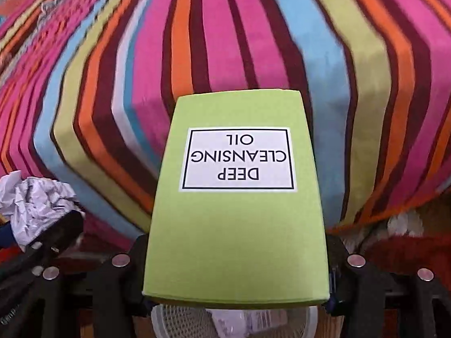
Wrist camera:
Determine the distance from the plush striped bedspread seen at (418,64) to the lime green box seen at (238,232). about 17.6 cm
I'm about to grab the lime green box seen at (238,232). How wide is it? about 5.3 cm
Which lies at a shorter distance from the camera: the plush striped bedspread seen at (418,64) or the lime green box seen at (238,232)? the lime green box
